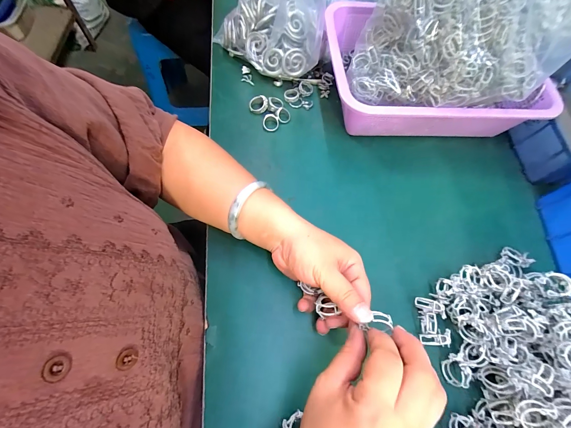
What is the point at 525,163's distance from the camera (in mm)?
390

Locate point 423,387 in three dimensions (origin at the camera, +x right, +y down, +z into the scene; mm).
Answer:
(90, 113, 170)

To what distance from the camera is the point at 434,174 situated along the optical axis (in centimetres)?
36.7

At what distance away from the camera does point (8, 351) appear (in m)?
0.128

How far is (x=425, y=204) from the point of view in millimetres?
348

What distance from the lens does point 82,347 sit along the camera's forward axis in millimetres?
153

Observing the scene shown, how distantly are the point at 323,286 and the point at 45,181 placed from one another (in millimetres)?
206

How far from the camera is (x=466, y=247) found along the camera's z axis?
32.7cm

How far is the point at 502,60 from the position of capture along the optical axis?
288 millimetres

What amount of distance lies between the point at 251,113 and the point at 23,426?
37.7cm

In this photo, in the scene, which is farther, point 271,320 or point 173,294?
point 271,320

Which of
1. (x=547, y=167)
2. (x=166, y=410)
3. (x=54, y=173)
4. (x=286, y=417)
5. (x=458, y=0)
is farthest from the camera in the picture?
(x=547, y=167)

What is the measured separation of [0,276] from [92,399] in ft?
0.276

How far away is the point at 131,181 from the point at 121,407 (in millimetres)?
180

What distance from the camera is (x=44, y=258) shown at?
0.482 ft

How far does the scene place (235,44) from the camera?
0.410 m

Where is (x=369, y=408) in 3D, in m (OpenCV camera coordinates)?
(0.052, 0.120, 0.160)

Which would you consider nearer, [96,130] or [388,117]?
[96,130]

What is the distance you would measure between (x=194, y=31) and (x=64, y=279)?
733 mm

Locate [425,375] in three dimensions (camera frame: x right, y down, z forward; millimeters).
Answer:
(94, 108, 174)

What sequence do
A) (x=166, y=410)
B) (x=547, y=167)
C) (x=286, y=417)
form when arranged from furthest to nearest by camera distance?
(x=547, y=167) → (x=286, y=417) → (x=166, y=410)

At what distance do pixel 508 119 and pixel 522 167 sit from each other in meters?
0.110
